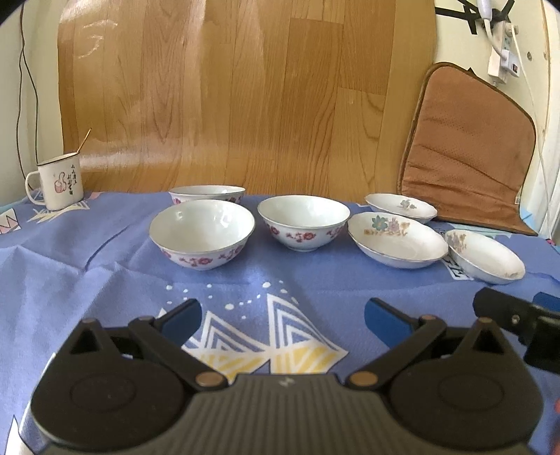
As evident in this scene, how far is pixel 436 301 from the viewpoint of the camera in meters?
0.195

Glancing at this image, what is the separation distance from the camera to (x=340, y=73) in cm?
36.5

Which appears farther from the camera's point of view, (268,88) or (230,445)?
(268,88)

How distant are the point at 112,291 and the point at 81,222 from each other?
183 millimetres

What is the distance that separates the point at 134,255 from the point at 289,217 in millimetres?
167

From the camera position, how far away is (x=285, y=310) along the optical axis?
0.554ft

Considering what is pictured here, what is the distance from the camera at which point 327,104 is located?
1.296 feet

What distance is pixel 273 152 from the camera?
435 millimetres

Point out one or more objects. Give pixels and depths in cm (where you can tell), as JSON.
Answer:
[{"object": "enamel mug", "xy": [58, 184]}, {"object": "brown cushion", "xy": [467, 151], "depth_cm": 40.2}, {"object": "back plate", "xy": [401, 207]}, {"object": "back bowl", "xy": [207, 193]}, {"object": "wood-pattern board", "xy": [245, 98], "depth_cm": 38.9}, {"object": "power strip", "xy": [504, 53]}]

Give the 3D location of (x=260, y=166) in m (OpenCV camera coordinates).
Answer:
(-0.045, -0.128, 0.436)

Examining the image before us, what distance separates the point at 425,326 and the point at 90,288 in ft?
0.765

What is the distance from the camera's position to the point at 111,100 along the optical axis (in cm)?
36.7

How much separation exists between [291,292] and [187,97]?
1.275 ft

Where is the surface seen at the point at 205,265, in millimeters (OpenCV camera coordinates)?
(-62, 19, 195)

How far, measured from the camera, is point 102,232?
0.258 meters

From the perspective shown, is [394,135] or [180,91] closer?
[180,91]

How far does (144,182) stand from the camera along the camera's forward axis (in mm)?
415

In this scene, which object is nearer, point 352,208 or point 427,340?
point 427,340
